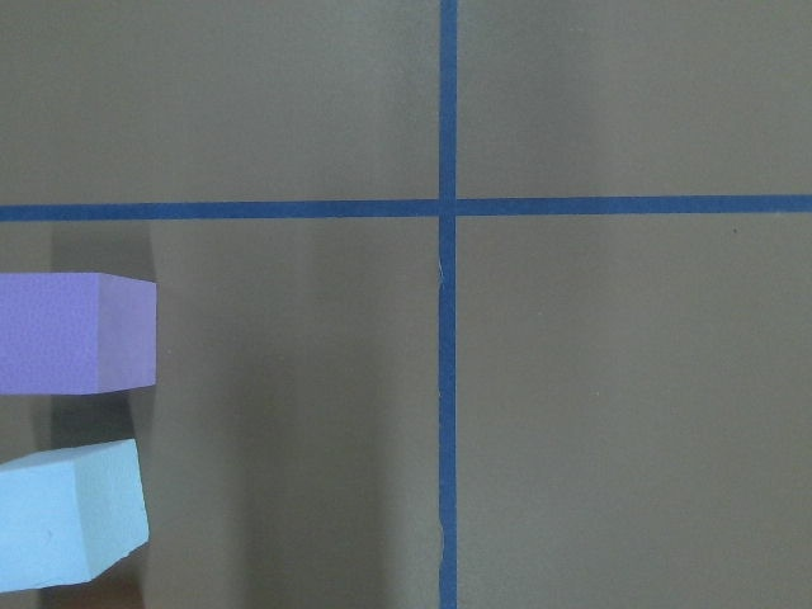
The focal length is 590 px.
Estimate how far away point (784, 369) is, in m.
0.331
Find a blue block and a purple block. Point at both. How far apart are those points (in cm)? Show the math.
Blue block: pixel (70, 511), depth ≈ 28.6 cm
Purple block: pixel (76, 333), depth ≈ 29.2 cm
Difference in the image plane ≈ 8.8 cm
Depth difference = 29.2 − 28.6 = 0.6 cm
Distance = √(difference in the image plane² + depth difference²) = √(8.8² + 0.6²) = 8.8 cm
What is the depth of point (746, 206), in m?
0.335
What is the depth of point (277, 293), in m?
0.348
